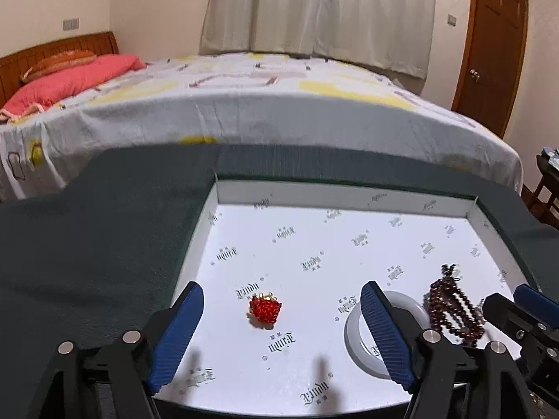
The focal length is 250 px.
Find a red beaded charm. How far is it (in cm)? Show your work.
Pixel: (265, 310)
Endpoints: (249, 301), (279, 313)
Size in pixels = √((279 − 249)² + (313 − 301)²) = 32 px
True size ≈ 2.2 cm
Distance from the camera = focal length × true size / size in pixels = 250 × 2.2 / 32 = 17.2 cm
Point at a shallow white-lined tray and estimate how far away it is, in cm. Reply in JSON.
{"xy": [209, 219], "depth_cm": 23.1}
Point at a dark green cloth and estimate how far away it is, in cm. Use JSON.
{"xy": [79, 252], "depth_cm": 19.2}
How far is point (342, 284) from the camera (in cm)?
19.5
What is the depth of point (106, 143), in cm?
44.5
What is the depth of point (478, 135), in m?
0.427
